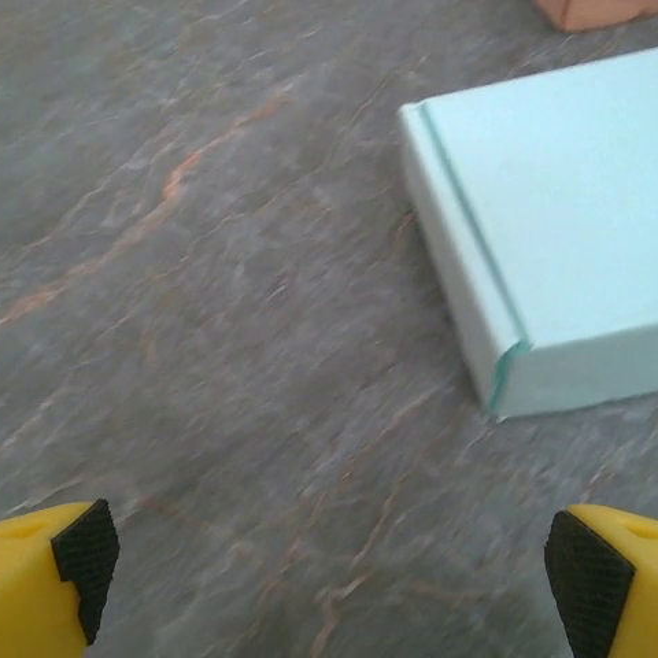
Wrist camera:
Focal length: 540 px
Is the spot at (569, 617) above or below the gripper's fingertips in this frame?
Below.

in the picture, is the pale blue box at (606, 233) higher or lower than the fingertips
Higher.

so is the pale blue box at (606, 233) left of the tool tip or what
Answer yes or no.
No.

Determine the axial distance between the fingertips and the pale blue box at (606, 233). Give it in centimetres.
7.2

